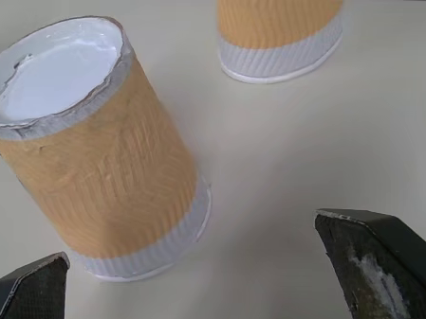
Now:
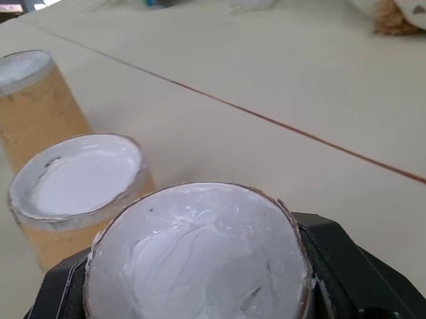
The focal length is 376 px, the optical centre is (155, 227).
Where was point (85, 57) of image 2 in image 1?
out of view
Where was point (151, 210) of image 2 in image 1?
moved
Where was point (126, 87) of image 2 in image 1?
out of view
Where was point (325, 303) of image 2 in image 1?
on the gripper
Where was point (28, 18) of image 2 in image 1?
out of view
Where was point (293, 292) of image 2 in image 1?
out of view
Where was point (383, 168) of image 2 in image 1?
out of view
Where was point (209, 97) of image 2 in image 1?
out of view
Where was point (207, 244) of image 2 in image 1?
out of view
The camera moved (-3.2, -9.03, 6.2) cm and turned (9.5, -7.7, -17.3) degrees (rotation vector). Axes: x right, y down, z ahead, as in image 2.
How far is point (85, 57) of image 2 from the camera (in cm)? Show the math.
Match in image 1: out of view, so can't triangulate
Depth ≈ 44.1 cm
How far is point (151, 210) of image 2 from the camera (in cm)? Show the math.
Match in image 1: it moved, so can't triangulate
Depth ≈ 8.7 cm
